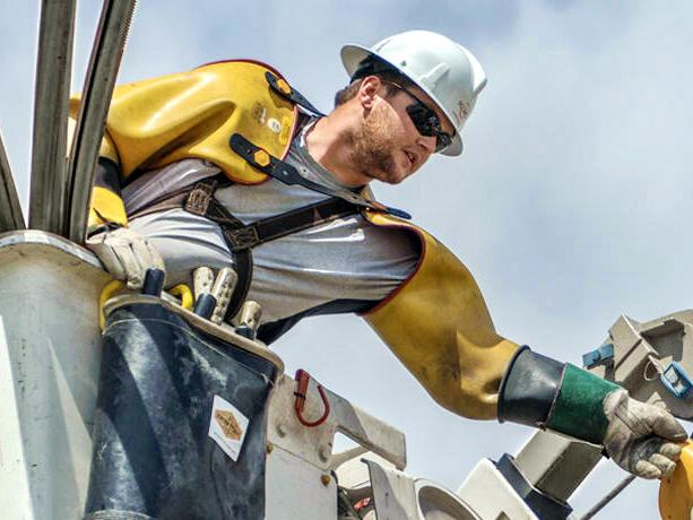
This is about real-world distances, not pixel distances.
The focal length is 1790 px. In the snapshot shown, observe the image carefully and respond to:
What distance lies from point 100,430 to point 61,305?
13.9 inches

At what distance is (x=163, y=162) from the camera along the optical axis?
5.72 metres

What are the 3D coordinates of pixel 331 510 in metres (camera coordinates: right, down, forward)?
(-0.04, 0.69, 4.91)

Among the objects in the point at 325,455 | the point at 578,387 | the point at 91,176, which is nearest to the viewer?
the point at 91,176

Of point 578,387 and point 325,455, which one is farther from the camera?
point 578,387

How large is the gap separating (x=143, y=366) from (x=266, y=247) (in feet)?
5.89

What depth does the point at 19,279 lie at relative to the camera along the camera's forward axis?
161 inches

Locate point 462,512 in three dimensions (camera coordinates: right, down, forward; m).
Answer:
(0.37, 0.80, 5.64)

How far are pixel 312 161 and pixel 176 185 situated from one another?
566mm

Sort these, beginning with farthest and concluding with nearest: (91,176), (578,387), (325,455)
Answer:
(578,387)
(325,455)
(91,176)

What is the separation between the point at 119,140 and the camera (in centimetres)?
559

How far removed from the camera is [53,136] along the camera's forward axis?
4028mm

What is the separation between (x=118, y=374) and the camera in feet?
13.2

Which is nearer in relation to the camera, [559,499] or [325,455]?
[325,455]

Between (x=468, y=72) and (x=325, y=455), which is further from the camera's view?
(x=468, y=72)

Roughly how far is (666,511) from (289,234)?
1.49 m

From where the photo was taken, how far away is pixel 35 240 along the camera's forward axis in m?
4.09

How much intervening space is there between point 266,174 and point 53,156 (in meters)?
1.78

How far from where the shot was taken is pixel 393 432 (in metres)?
5.44

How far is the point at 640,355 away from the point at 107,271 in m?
2.67

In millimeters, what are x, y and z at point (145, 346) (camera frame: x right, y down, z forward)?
(-456, 196, 4056)

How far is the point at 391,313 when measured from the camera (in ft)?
20.2

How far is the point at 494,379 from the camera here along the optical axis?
19.9 feet
